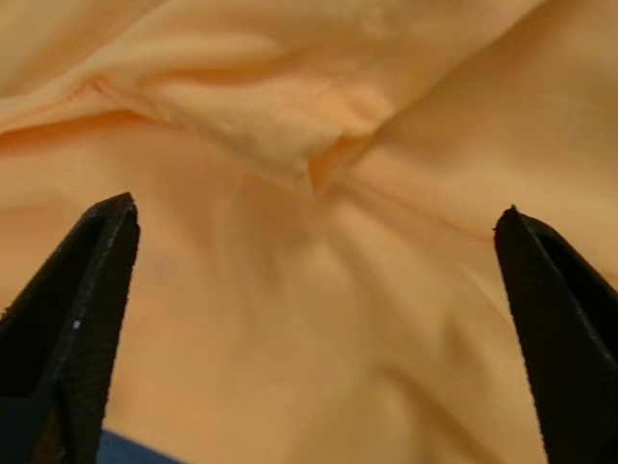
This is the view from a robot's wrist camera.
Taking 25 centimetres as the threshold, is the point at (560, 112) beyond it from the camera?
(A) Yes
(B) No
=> B
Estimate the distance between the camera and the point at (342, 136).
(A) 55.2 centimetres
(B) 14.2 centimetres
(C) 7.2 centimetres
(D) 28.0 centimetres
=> B
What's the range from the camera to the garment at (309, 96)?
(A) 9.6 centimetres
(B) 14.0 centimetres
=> B
